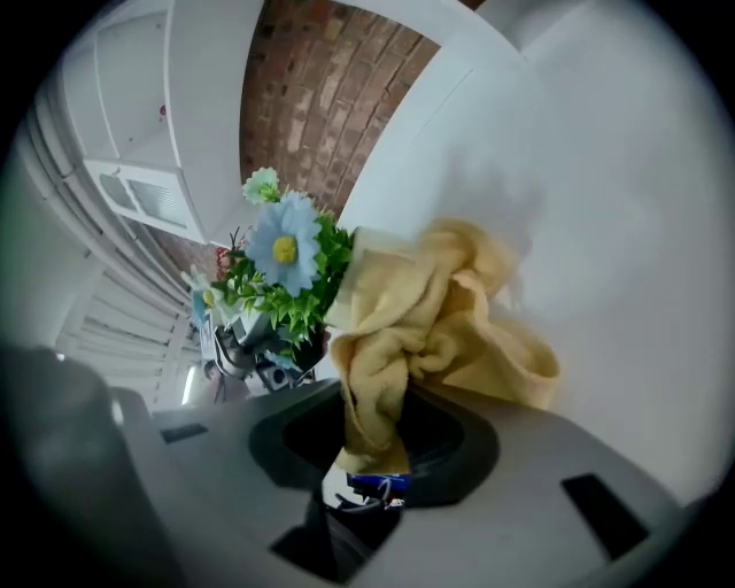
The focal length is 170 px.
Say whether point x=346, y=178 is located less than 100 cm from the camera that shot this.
yes
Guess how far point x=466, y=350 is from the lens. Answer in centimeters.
around 9.9 cm
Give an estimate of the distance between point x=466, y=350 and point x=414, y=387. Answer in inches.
around 1.7 in
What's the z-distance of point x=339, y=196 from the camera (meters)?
around 0.640 m
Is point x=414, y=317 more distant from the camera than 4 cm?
yes
